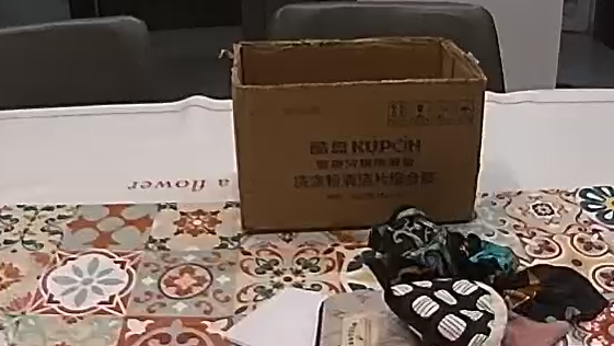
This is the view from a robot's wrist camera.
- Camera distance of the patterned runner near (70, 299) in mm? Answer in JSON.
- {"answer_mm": 585}
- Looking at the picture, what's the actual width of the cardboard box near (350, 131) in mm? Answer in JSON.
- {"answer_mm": 231}
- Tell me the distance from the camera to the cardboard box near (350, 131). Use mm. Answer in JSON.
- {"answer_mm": 614}
